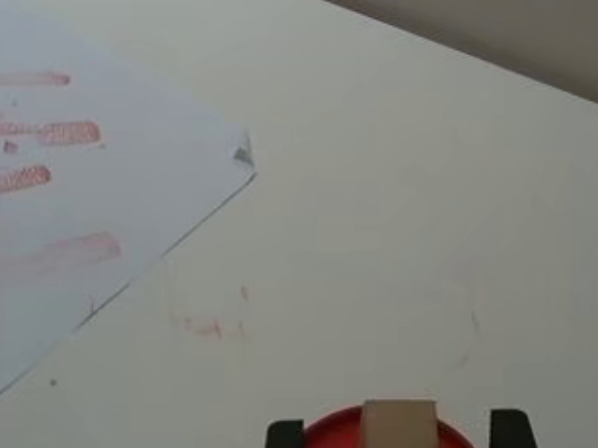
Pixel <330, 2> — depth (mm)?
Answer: 357 millimeters
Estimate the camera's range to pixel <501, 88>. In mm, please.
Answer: 320 millimeters
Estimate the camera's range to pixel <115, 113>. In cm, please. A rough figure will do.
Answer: 30 centimeters
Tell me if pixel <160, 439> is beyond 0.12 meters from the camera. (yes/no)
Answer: Yes
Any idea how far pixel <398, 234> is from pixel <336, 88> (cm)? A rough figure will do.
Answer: 8 centimeters
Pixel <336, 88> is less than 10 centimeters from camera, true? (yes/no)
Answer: No
